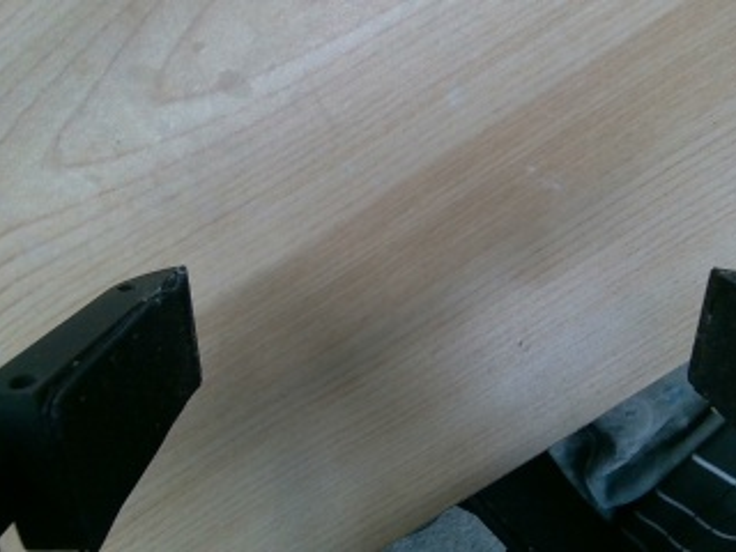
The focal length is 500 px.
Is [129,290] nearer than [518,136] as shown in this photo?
Yes

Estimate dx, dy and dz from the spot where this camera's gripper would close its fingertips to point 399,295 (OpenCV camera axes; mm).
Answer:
(-7, -3, 9)

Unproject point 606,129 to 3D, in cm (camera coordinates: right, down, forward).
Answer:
(5.6, -3.4, 11.5)

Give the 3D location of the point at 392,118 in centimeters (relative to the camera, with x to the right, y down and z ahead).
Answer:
(0.6, -3.6, 11.4)

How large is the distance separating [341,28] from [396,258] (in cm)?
5.3

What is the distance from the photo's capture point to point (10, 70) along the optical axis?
0.11 meters

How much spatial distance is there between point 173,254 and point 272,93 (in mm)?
44

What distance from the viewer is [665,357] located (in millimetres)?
125

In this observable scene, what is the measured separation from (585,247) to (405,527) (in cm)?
8.8

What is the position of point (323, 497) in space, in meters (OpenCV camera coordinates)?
(-0.012, 0.059, 0.132)

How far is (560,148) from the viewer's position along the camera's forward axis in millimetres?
116

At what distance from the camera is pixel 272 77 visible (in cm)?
11.3

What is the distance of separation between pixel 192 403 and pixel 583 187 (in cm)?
11.0

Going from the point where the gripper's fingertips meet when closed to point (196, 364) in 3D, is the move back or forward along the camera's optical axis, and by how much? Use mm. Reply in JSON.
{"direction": "back", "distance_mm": 23}

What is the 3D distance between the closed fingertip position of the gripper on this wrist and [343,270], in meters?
0.02

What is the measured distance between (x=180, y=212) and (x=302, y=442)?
0.212 feet

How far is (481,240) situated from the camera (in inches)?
4.71

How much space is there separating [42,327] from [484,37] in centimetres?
12.5

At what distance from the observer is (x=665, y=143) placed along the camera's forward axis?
4.54 inches

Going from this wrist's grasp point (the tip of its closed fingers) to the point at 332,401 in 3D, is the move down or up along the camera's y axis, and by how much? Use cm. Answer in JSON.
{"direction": "down", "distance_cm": 2.4}

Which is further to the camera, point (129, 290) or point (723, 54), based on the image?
point (723, 54)

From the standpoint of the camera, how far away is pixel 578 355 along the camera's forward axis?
0.12 metres

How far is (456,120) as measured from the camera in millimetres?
114

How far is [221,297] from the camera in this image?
122mm
